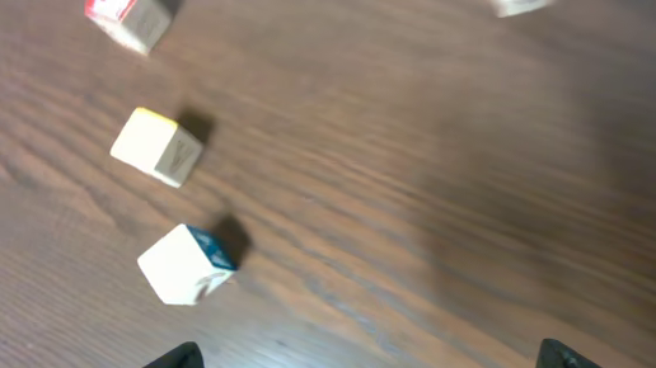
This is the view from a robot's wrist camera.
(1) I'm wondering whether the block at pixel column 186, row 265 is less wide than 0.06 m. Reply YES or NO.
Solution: YES.
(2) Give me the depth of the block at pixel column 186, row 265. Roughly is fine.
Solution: 0.21 m.
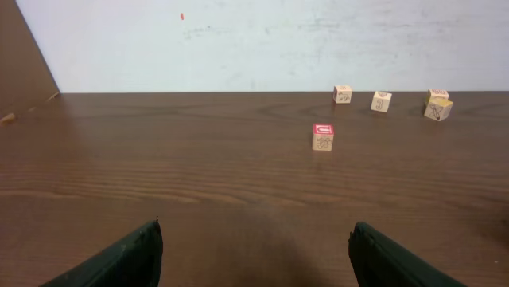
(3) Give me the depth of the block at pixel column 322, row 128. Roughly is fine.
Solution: 0.40 m.
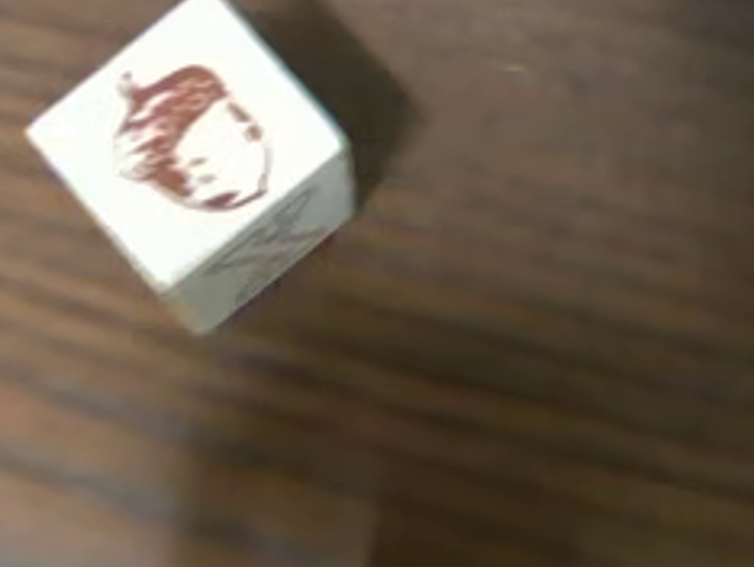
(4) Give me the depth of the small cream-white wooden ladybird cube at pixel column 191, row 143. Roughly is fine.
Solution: 0.13 m.
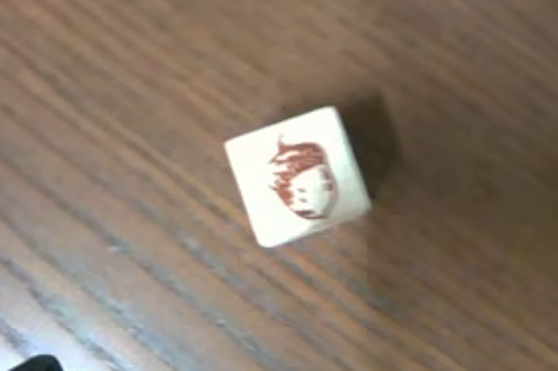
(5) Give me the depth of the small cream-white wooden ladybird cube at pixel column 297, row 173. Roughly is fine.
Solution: 0.17 m.
